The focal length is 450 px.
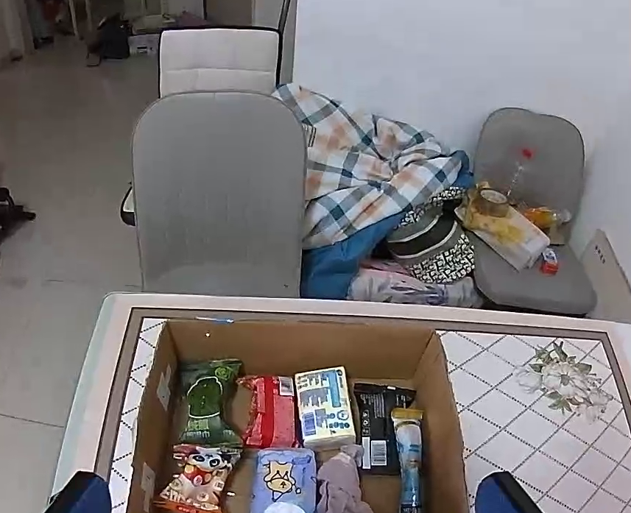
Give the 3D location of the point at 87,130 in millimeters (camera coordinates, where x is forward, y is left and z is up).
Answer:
(2442, 1357, 826)

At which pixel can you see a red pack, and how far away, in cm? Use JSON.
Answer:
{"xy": [269, 414], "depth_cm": 51.0}

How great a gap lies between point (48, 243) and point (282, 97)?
4.113 feet

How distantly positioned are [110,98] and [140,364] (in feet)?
9.079

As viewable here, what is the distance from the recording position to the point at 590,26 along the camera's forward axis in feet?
3.301

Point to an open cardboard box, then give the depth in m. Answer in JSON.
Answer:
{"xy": [424, 358], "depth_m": 0.557}

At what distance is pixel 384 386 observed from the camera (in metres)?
0.567

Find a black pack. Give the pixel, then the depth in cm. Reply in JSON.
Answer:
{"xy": [380, 428], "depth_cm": 52.0}

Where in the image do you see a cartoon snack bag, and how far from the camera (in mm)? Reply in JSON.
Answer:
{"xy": [196, 483], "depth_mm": 425}

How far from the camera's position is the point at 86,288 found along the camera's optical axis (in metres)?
1.583

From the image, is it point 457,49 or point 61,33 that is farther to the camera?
point 61,33

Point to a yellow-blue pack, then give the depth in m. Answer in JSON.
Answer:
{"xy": [325, 406], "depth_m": 0.510}

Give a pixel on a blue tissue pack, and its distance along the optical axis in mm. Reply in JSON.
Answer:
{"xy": [284, 487], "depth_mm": 455}

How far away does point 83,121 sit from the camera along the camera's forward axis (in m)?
2.536

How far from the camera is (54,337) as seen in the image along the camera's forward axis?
1.415 m

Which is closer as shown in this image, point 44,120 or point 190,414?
point 190,414

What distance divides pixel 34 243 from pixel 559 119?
2.086 meters

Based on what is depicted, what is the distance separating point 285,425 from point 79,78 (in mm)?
3543

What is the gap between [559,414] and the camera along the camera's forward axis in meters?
0.585

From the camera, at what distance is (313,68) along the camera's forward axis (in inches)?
48.09

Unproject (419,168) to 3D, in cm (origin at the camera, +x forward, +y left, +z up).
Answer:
(117.6, -27.6, 24.2)

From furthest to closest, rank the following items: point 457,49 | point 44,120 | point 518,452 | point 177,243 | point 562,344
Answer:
1. point 44,120
2. point 457,49
3. point 177,243
4. point 562,344
5. point 518,452

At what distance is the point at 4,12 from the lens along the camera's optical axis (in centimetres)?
314.9
